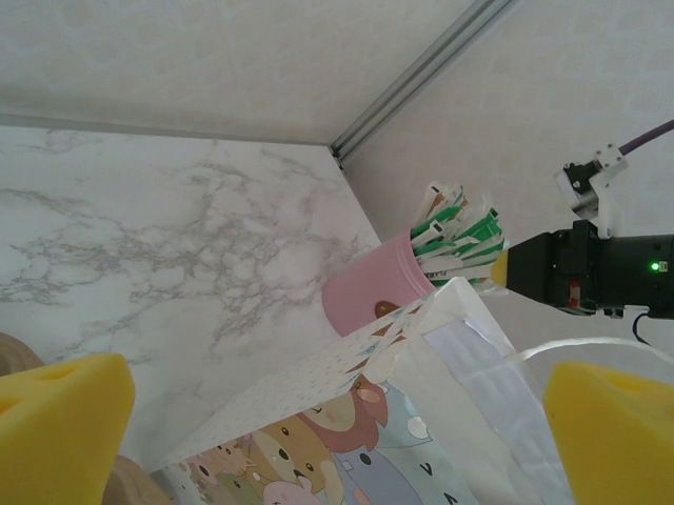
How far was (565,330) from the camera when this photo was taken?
63.8 centimetres

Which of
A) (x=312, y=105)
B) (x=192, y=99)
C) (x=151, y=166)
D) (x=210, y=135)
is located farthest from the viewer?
(x=312, y=105)

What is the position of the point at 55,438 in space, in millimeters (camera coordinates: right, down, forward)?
(-49, 33, 71)

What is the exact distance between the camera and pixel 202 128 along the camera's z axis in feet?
1.90

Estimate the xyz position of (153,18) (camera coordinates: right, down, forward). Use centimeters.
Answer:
(-17.4, -22.2, 38.9)

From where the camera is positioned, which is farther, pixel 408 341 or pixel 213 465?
pixel 213 465

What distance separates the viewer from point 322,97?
653 millimetres

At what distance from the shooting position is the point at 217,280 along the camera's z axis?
18.19 inches

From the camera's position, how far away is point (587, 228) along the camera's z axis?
306mm

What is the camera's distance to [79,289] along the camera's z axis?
0.36 meters

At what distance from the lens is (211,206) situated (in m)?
0.51

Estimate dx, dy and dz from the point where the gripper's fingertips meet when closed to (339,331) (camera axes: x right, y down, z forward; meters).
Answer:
(0.004, 0.077, 0.449)

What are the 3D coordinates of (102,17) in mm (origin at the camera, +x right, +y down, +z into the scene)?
(-208, -209, 365)

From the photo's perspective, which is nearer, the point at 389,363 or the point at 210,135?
the point at 389,363

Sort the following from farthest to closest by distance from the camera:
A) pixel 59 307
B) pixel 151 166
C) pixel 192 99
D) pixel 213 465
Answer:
pixel 192 99 > pixel 151 166 > pixel 59 307 > pixel 213 465

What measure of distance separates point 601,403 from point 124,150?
505 millimetres

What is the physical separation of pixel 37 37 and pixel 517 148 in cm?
61.3

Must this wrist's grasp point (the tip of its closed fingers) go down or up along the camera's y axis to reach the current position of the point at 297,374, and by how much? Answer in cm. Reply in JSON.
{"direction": "down", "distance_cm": 5.7}

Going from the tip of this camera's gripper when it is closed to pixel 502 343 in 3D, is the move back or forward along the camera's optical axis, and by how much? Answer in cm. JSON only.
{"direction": "forward", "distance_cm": 15.5}

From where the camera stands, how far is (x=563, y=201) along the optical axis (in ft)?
2.00

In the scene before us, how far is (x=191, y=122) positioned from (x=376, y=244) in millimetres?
350

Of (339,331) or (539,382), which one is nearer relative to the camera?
(339,331)

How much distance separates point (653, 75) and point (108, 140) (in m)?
0.67

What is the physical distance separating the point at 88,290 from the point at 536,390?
0.37m

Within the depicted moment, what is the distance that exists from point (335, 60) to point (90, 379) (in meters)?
0.58

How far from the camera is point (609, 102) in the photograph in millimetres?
558

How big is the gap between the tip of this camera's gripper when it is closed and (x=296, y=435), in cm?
12.4
